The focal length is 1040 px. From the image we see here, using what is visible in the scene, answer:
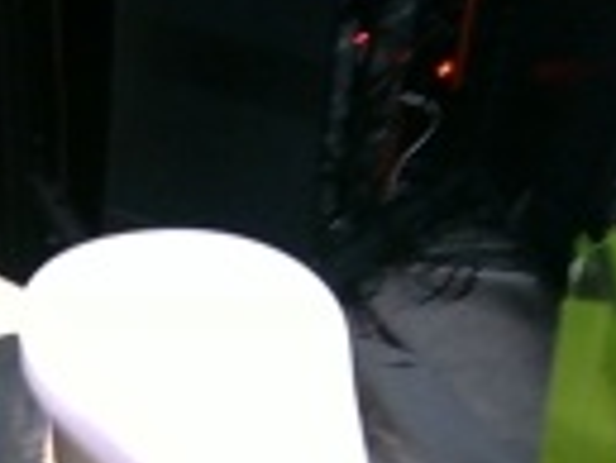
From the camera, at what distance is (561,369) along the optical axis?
4.521 feet

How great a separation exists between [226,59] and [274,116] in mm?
112

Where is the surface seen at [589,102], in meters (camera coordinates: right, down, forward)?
(0.392, -0.179, 1.647)

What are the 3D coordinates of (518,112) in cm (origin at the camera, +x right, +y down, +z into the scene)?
(35.0, -20.1, 195.9)

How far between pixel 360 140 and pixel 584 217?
494 millimetres

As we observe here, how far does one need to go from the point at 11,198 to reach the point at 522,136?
896 millimetres

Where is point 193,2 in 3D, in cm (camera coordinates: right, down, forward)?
(-17.4, -33.4, 156.9)

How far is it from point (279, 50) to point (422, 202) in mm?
599

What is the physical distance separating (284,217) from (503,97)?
0.570 metres

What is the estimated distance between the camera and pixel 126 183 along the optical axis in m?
1.706

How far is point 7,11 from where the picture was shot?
1408 mm

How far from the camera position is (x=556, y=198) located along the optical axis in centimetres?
172.7

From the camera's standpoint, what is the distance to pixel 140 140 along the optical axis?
1671 mm

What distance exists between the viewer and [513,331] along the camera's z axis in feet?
6.063

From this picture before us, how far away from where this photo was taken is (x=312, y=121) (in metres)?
1.617

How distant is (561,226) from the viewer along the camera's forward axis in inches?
66.88

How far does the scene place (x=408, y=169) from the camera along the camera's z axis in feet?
6.934
